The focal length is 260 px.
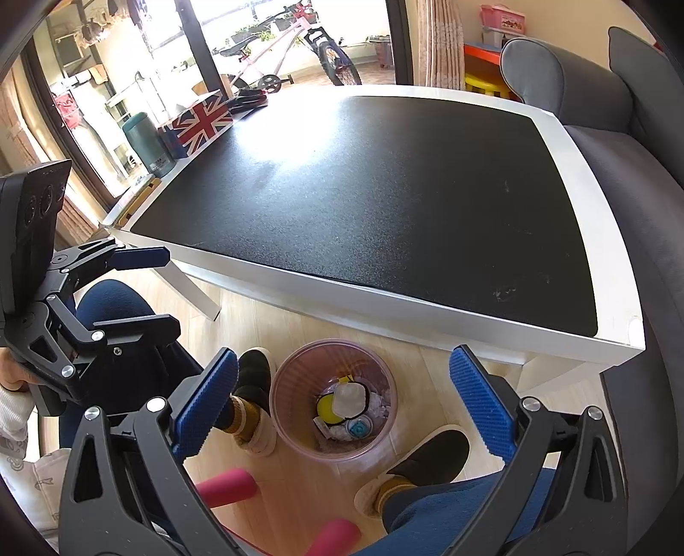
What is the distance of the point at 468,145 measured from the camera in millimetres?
298

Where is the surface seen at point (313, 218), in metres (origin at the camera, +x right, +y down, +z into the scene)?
(-0.029, -0.059, 0.261)

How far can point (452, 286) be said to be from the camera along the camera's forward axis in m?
0.191

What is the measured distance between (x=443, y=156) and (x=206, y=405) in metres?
0.338

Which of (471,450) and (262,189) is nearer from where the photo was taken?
(262,189)

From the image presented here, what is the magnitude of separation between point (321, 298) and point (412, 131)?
27.8 cm

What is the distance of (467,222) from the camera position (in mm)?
224

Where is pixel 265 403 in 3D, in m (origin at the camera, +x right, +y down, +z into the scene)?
(-0.176, 0.290, 0.538)

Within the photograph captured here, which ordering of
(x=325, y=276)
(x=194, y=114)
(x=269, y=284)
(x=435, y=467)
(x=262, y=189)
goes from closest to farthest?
(x=325, y=276)
(x=269, y=284)
(x=262, y=189)
(x=435, y=467)
(x=194, y=114)

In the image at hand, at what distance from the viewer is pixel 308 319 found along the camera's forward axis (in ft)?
2.320

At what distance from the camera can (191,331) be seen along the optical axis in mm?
751

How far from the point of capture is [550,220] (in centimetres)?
20.7

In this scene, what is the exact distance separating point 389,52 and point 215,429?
2.865 meters

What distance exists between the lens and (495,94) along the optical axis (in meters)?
0.971

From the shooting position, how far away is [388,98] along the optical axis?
0.432 m

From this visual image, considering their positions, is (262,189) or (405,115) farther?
(405,115)

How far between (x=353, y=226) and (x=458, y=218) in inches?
3.97

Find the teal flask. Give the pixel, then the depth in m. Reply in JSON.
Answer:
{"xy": [148, 143], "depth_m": 0.378}
